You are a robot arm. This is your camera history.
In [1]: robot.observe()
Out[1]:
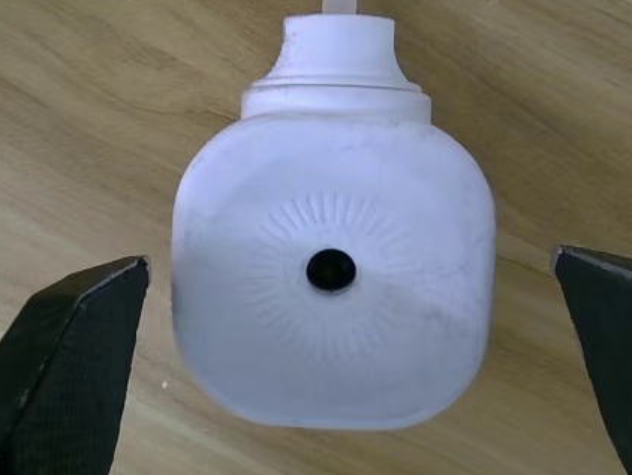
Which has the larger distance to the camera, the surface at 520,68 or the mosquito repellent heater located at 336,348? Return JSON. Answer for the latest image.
{"result": "surface at 520,68"}
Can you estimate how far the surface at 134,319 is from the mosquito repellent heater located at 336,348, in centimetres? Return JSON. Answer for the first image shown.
{"result_cm": 3.4}
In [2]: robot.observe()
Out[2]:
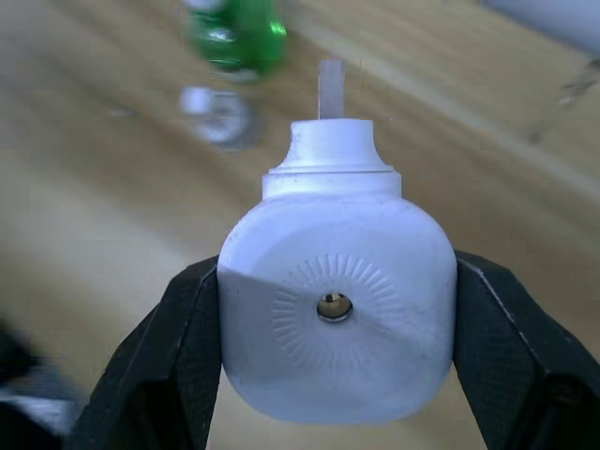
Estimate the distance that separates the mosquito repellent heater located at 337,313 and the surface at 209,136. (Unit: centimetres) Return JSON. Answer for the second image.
{"result_cm": 13.8}
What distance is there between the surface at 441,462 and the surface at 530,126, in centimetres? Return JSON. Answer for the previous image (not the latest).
{"result_cm": 8.3}
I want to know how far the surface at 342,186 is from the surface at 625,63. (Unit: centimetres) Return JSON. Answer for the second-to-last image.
{"result_cm": 7.9}
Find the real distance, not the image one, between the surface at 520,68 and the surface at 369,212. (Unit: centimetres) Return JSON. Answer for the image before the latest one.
{"result_cm": 6.0}
